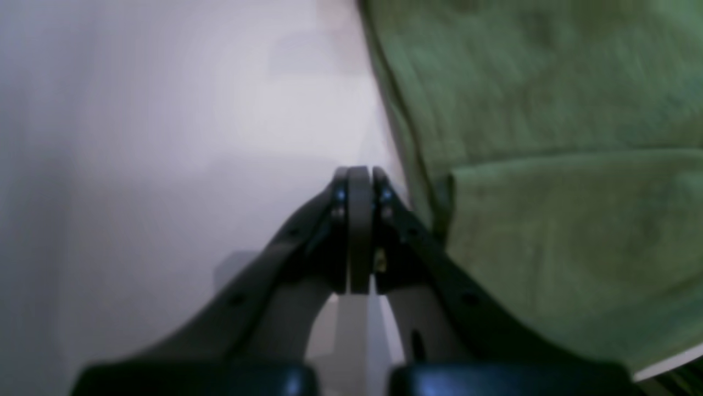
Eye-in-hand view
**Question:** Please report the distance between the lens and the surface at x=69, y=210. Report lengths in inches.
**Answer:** 5.0 inches

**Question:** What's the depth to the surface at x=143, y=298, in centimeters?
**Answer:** 13.1 centimeters

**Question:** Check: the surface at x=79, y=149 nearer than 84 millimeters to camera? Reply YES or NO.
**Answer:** NO

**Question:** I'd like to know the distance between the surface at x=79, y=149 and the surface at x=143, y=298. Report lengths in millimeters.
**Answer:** 69 millimeters

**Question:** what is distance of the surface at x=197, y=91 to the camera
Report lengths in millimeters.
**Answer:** 119 millimeters

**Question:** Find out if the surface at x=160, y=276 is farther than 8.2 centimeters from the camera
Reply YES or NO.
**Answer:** YES

